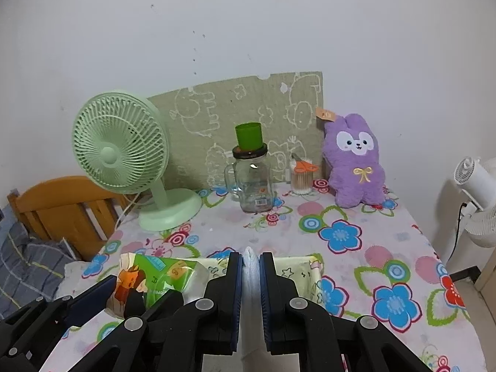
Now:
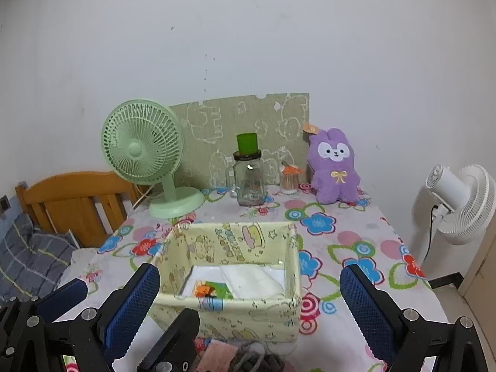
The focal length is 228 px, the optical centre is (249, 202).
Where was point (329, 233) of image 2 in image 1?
[355, 249]
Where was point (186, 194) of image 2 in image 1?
[180, 198]
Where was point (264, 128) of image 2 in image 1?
[268, 115]
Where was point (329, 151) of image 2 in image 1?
[349, 142]
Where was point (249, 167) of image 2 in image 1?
[253, 166]
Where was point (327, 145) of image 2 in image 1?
[347, 136]
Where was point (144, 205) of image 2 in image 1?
[134, 212]
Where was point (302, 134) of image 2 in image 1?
[315, 121]
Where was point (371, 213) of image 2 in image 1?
[400, 218]
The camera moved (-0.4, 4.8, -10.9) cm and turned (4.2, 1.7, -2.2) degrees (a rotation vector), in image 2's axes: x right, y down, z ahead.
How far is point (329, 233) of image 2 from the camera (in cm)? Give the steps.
In image 1: (355, 249)
Lens distortion: too large to triangulate
Estimated depth ~ 46.3 cm
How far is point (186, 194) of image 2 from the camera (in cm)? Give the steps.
In image 1: (180, 198)
Lens distortion: small
Without the rotation = (180, 198) rotated by (-4.2, -1.7, 2.2) degrees = (172, 212)
Disparity in y = 212 - 194 = 18 px
Pixels from centre = 212 - 202 = 10 px
Depth = (focal length * move down - pixels from centre * move ahead) / disparity = (228 * 4.8 - 10 * (-10.9)) / 18 = (1094.4 - (-109)) / 18 = 1203.4 / 18 = 66.9 cm
